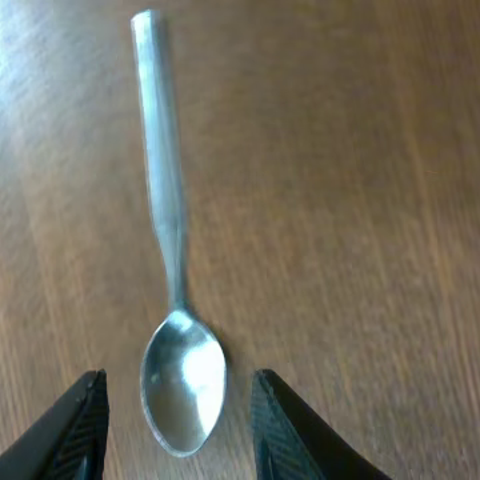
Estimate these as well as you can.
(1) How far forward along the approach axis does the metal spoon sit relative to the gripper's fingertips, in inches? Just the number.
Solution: 1.5
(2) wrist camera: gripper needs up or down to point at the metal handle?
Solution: up
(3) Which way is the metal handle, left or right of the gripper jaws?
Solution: left
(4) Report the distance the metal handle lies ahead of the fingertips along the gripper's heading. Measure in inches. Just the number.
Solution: 3.5
